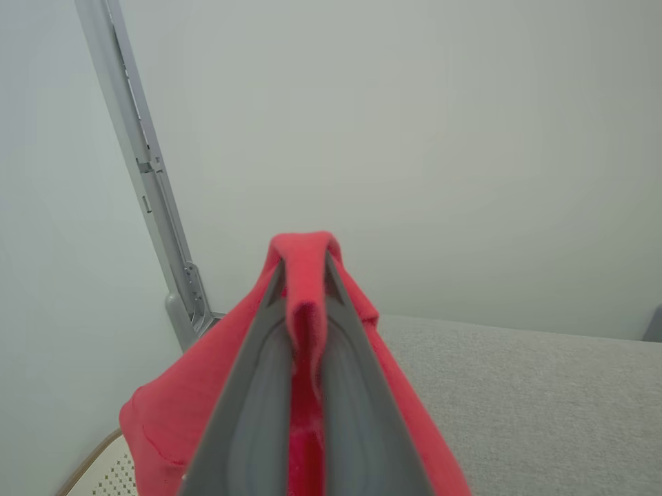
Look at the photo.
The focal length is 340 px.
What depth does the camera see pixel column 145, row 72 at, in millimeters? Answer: about 596 mm
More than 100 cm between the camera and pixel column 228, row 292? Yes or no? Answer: no
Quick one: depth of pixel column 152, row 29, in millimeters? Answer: about 554 mm
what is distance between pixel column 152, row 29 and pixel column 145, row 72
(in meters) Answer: about 0.079 m
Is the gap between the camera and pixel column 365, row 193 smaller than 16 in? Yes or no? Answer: no
